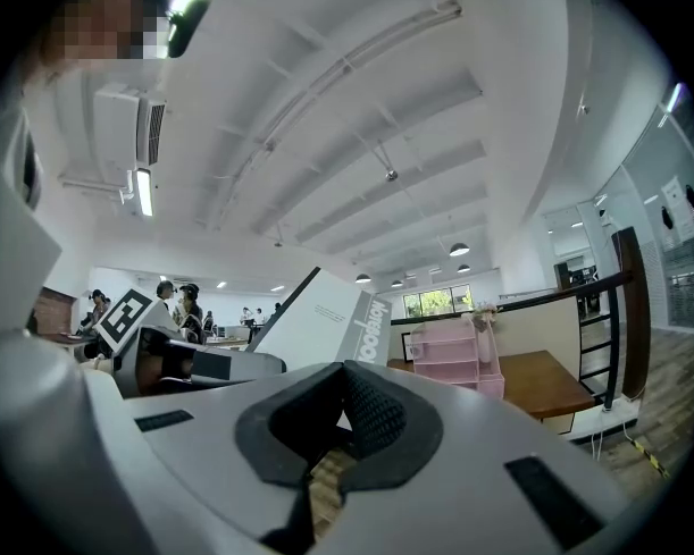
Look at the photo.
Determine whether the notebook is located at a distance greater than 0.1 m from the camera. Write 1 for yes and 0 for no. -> 1
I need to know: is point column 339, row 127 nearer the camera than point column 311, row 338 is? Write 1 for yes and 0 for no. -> 0
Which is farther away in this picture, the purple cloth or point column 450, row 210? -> This photo doesn't show any purple cloth.
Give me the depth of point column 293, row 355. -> 0.16 m
